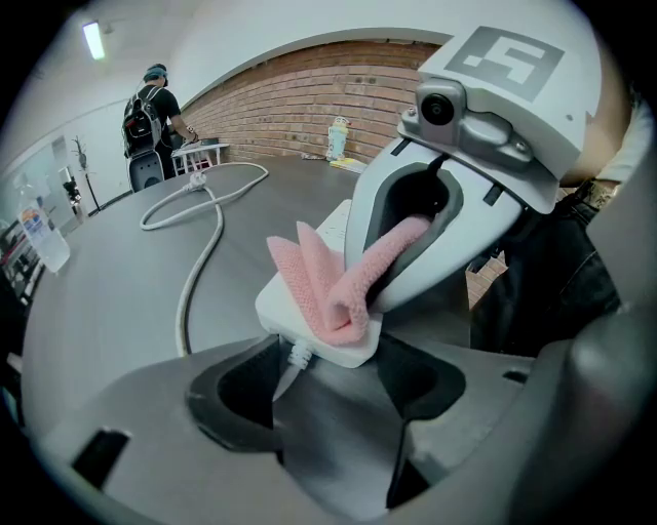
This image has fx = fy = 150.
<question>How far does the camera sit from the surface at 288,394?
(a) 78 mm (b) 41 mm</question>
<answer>(a) 78 mm</answer>
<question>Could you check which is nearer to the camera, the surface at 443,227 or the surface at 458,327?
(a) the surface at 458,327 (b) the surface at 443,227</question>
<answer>(b) the surface at 443,227</answer>
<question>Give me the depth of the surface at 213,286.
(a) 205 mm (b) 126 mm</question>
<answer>(b) 126 mm</answer>
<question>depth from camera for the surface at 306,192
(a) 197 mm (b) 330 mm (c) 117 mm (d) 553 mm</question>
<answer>(b) 330 mm</answer>
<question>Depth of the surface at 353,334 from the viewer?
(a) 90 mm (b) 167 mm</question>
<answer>(a) 90 mm</answer>
